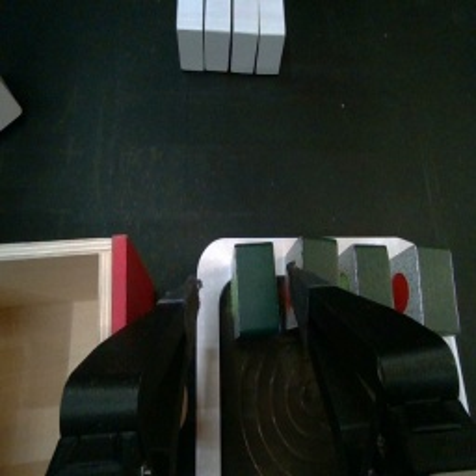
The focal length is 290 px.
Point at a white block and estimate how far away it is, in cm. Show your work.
Pixel: (233, 34)
Edge pixels: (177, 37), (285, 37)
Size in the image = 285 - 177 = 108 px
True size: about 8.8 cm
Distance = focal length * true size / size in the image = 290 * 8.8 / 108 = 23.6 cm
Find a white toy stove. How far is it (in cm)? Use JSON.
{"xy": [242, 400], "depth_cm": 17.8}
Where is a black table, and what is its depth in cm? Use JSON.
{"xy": [224, 149], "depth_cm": 24.5}
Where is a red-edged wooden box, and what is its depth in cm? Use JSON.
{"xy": [66, 317], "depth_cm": 19.2}
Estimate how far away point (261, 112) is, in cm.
25.7
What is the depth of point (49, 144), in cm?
23.2
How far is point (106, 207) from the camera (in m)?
0.224
